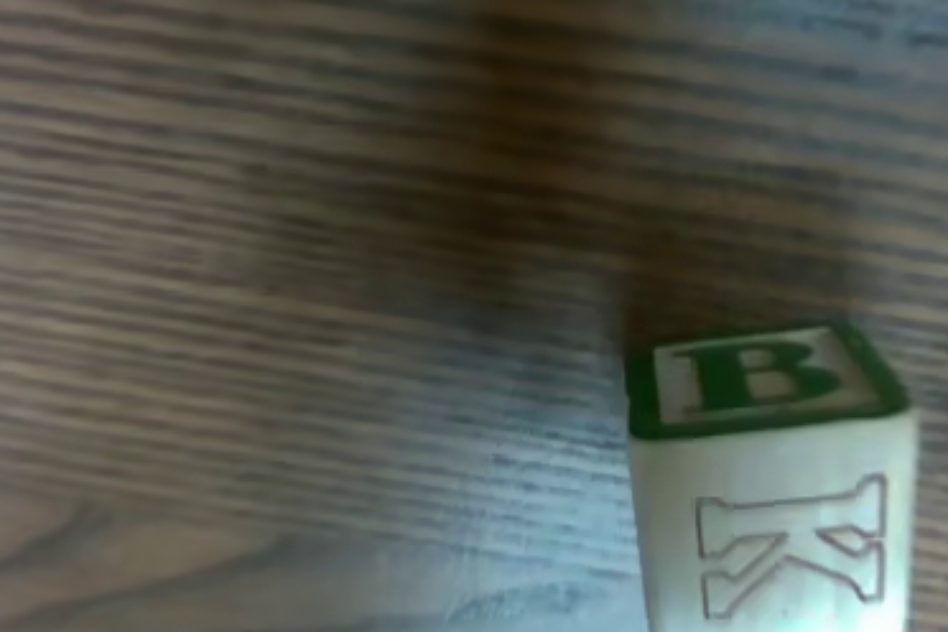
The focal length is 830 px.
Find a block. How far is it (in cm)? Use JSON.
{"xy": [775, 442], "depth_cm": 8.3}
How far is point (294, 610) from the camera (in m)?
0.14
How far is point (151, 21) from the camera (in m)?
0.10
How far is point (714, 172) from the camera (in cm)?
10.1
